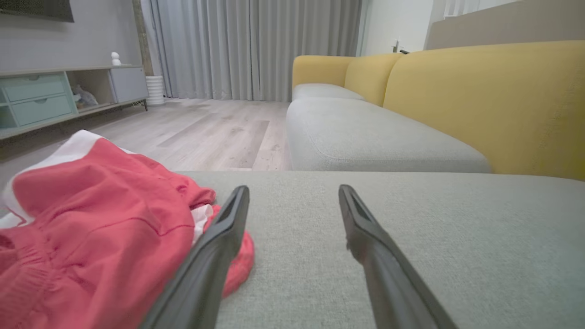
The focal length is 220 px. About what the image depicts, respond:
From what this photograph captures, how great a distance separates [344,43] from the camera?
3299 millimetres

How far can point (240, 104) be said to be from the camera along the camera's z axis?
3216 millimetres

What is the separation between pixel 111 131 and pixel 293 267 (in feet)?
7.425

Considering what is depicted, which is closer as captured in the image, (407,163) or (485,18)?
(407,163)

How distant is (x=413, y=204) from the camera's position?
314mm

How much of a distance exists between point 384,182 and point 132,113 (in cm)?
290.5

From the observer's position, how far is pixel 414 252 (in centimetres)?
23.1

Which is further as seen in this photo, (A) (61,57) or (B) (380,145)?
(A) (61,57)

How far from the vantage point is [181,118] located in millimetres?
2349

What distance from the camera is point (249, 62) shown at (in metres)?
3.373

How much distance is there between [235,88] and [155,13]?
1479 millimetres

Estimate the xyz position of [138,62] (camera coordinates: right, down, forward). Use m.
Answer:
(-1.994, -1.451, 2.808)

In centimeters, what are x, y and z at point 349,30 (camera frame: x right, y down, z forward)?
(83.9, -212.2, 322.4)

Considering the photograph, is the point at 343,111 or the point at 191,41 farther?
the point at 191,41

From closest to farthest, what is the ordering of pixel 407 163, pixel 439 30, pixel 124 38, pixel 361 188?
pixel 361 188
pixel 407 163
pixel 439 30
pixel 124 38

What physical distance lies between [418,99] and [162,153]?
5.107ft

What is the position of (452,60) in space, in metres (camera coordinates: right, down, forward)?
(0.684, -0.490, 0.928)

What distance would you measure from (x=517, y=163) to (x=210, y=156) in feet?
4.737

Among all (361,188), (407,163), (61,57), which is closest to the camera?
(361,188)

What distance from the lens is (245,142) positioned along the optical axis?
1695mm

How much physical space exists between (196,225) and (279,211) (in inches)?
4.24

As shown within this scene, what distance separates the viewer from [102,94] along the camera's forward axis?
206.1 centimetres

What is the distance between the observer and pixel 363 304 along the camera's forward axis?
0.182 meters
